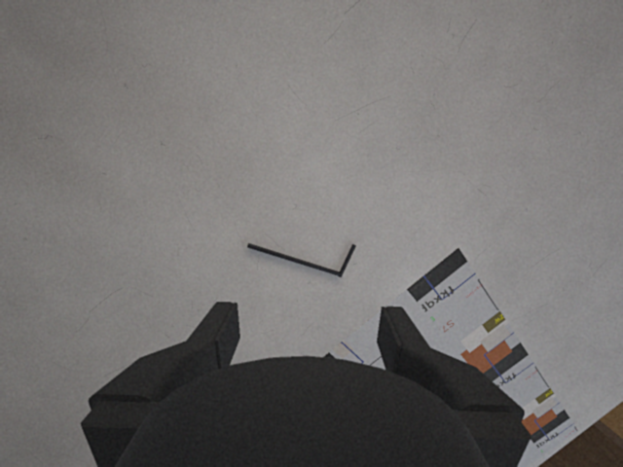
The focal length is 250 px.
Is the camera closer to the spot at pixel [314, 115] than to the hex key located at [306, 263]?
=> yes
From the camera's point of view, is the spot at pixel [349, 244] more than 36 centimeters away?
=> no
What distance is there between the spot at pixel [27, 147] and the hex key located at [306, 263] in cm? Use a full sentence.
=> Measured point to point, the spot at pixel [27, 147] and the hex key located at [306, 263] are 14.7 centimeters apart.
Depth of the spot at pixel [615, 122] from the viewer in cm? Use a full sentence.
=> From the viewpoint of this photo, the spot at pixel [615, 122] is 16.1 centimeters away.
Which one is less deep in the scene, the spot at pixel [219, 71] or the spot at pixel [615, 411]? Use a full sentence.
=> Comparing how far the spot at pixel [219, 71] and the spot at pixel [615, 411] are from the camera, the nearer is the spot at pixel [219, 71].
Where along the depth axis is the spot at pixel [344, 64], counting from the camera in cm? Use a full sentence.
=> The camera sees the spot at pixel [344, 64] at a depth of 12.6 centimeters.
